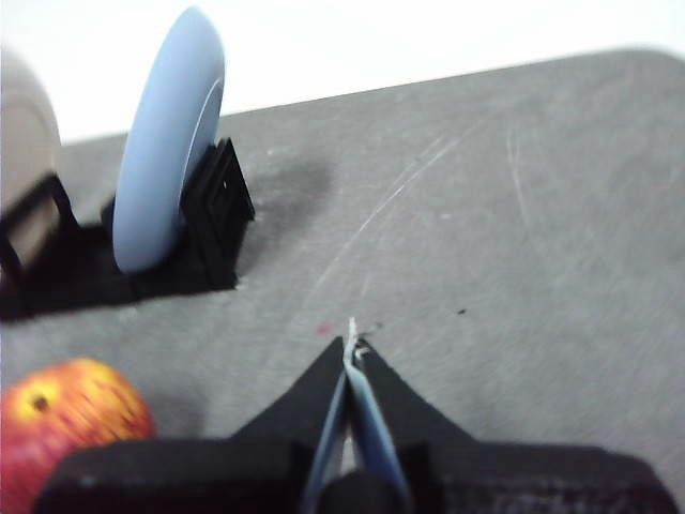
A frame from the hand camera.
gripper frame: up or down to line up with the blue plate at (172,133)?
up
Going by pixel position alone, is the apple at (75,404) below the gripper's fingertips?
yes
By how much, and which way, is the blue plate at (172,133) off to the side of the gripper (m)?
left by 0.105 metres
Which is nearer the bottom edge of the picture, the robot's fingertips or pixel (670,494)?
pixel (670,494)
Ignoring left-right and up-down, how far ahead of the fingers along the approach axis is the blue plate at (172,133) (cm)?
around 17.8 centimetres
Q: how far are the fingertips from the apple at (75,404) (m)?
around 0.158 metres
